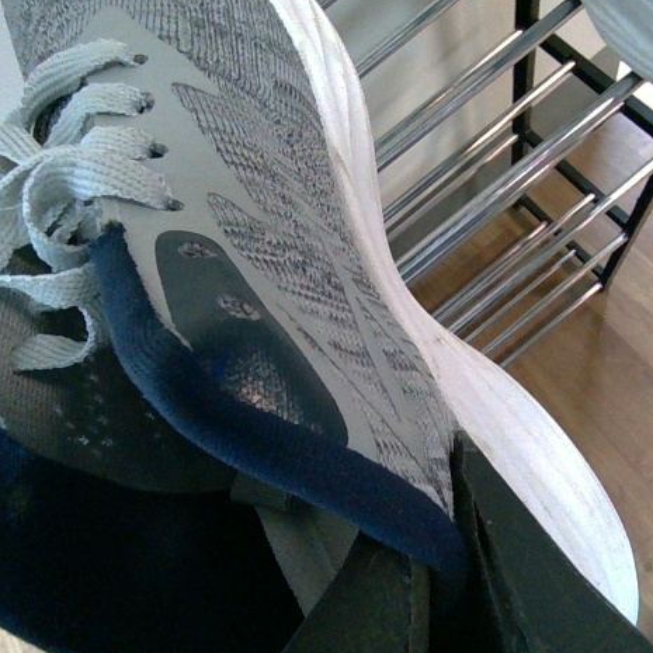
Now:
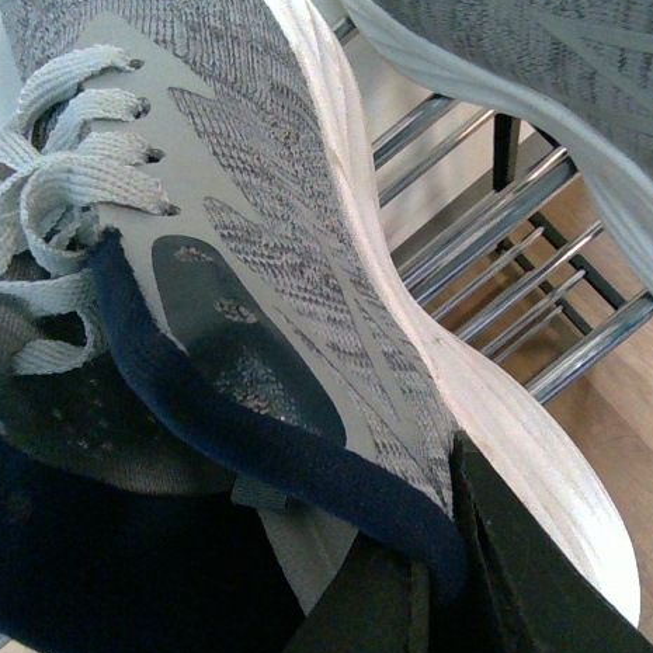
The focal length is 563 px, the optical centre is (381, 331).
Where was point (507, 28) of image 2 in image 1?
out of view
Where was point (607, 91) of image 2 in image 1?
out of view
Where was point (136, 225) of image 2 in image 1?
moved
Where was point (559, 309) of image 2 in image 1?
[572, 253]
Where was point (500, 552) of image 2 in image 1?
on the gripper
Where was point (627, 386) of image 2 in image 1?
[636, 322]
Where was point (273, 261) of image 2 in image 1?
moved
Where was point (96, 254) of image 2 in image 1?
on the gripper
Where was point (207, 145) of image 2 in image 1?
moved
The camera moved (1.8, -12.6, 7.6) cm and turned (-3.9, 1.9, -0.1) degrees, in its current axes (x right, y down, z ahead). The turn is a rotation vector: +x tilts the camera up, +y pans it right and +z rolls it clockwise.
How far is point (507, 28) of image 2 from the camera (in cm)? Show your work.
Same point in image 1: out of view, so can't triangulate
Depth ≈ 16.0 cm
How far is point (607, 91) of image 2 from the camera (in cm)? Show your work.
Same point in image 1: out of view, so can't triangulate
Depth ≈ 14.5 cm
